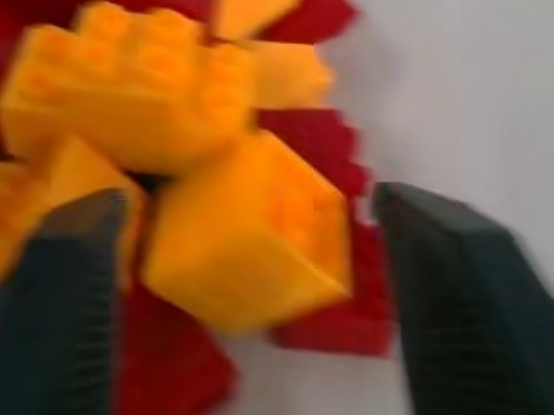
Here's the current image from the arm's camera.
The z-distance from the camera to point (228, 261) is 15.0 cm.
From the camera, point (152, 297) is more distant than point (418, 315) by 8.4 cm.
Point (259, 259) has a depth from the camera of 14.9 cm.
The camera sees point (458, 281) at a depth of 7.5 cm.
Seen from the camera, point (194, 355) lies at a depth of 16.4 cm.
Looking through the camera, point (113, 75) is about 16.0 cm away.
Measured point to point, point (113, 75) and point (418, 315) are 10.1 cm apart.
